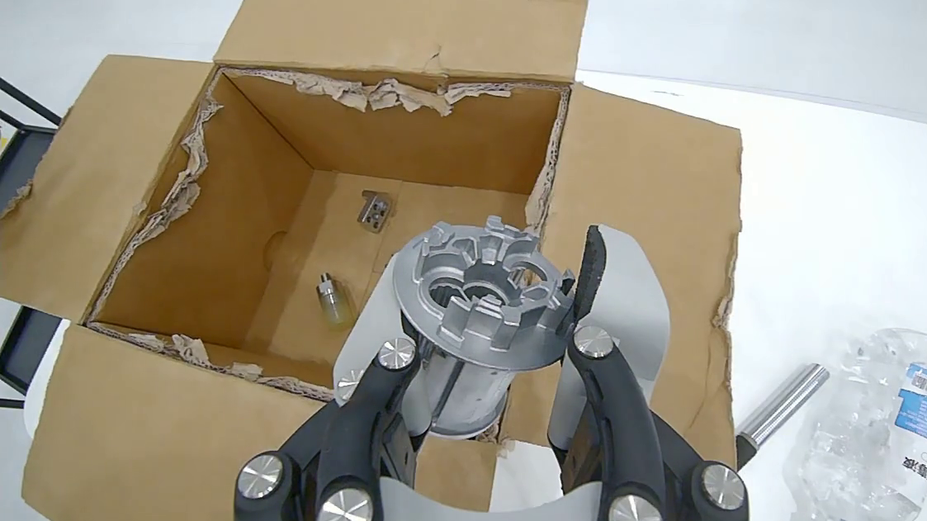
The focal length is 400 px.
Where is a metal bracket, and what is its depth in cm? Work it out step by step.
Location: (376, 210)
Edges: (370, 230), (378, 191)
Span in pixels = √((378 − 370)² + (230 − 191)²) = 40 px
Physical span ≈ 4.2 cm
Depth = focal length × physical span / span in pixels = 400 × 4.2 / 40 = 42.0 cm
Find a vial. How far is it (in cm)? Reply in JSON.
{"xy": [332, 303], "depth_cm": 38.1}
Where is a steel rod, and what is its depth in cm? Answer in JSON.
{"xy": [780, 399], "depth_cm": 31.7}
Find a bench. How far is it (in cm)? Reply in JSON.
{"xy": [908, 223], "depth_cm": 35.8}
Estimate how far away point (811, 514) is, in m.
0.29
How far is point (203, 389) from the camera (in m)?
0.23
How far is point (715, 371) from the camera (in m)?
0.22
